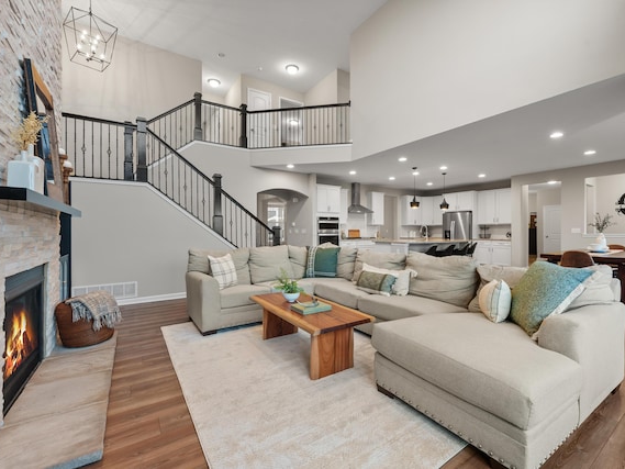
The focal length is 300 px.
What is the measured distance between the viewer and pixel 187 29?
626cm

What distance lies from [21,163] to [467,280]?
137 inches

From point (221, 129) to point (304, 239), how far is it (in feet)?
12.3

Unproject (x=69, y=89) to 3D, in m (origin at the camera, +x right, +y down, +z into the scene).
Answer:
(-4.81, -2.88, 5.95)

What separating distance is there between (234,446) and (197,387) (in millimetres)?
769

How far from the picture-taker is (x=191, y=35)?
21.2 ft

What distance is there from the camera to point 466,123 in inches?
158

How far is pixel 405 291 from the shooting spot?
3231mm

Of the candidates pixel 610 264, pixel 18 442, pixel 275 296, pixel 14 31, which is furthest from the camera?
pixel 610 264

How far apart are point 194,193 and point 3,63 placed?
181 inches

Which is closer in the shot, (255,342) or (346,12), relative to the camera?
(255,342)

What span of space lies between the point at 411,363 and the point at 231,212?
5.03 m

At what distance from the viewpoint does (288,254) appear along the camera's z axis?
177 inches

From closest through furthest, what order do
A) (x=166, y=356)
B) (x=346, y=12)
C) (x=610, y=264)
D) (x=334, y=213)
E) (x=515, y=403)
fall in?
(x=515, y=403)
(x=166, y=356)
(x=610, y=264)
(x=346, y=12)
(x=334, y=213)

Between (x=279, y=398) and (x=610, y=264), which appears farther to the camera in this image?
(x=610, y=264)

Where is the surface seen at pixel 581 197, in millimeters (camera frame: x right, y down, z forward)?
(6135, -852, 6636)

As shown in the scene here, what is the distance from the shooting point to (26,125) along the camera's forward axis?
1934mm

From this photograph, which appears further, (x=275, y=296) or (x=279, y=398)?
(x=275, y=296)

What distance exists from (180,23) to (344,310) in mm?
6712

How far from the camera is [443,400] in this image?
1.64 m

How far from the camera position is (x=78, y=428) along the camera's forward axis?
167 cm

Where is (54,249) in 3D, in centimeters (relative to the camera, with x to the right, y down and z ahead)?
(-243, 14, 283)

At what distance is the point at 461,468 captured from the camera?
1.43 metres
